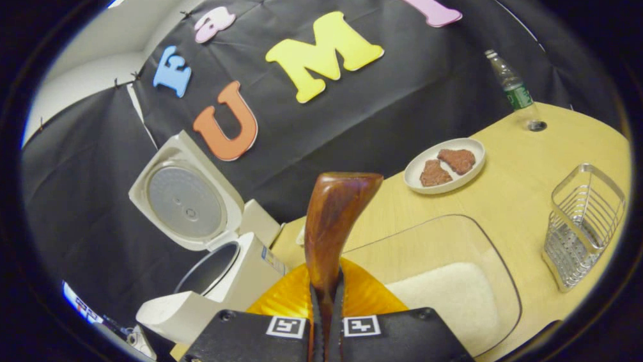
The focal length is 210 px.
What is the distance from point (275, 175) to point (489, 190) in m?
0.693

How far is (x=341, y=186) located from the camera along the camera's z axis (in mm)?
88

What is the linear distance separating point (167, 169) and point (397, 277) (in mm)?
452

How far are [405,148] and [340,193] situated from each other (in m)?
0.611

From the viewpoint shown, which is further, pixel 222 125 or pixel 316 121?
pixel 222 125

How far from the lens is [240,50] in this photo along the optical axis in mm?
626

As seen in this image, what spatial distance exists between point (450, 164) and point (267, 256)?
0.442 m

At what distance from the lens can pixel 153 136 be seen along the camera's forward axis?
2.482 ft

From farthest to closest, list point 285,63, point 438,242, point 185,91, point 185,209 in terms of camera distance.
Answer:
point 185,91 → point 285,63 → point 185,209 → point 438,242

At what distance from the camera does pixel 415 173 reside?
0.469m

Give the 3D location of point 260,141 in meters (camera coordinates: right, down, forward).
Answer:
(-0.232, -0.169, 0.747)

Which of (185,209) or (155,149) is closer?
(185,209)

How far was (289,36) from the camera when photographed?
0.582 m

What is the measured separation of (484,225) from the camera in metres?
0.224

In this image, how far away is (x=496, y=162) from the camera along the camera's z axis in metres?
0.313

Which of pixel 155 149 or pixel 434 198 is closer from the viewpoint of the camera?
pixel 434 198

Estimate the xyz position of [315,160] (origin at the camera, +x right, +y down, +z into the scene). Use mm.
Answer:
(-21, -80, 721)

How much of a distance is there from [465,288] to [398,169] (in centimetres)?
54.9

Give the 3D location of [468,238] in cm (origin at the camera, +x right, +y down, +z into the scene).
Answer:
(21.1, 9.4, 22.9)

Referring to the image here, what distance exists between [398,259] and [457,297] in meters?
0.139

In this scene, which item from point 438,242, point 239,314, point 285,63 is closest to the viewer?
point 239,314

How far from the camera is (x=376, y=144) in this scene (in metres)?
0.648

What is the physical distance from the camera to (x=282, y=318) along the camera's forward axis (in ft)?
0.208
